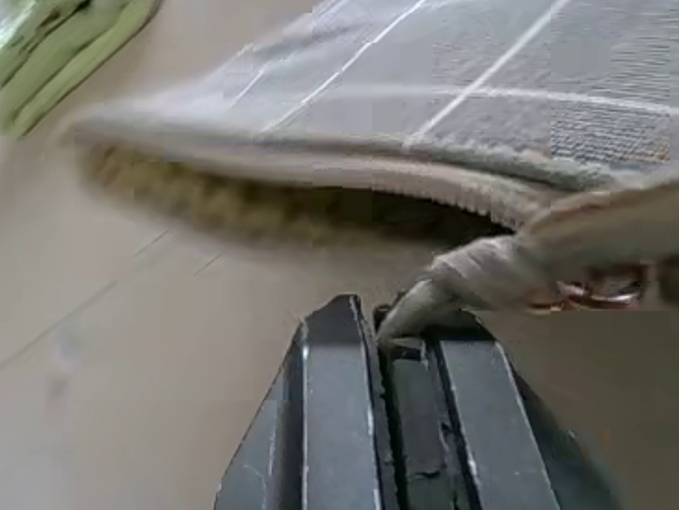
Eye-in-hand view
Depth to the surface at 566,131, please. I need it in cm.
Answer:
Close to 9.6cm.
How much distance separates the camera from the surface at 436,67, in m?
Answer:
Around 0.128m.
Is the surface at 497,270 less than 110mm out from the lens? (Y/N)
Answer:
Y
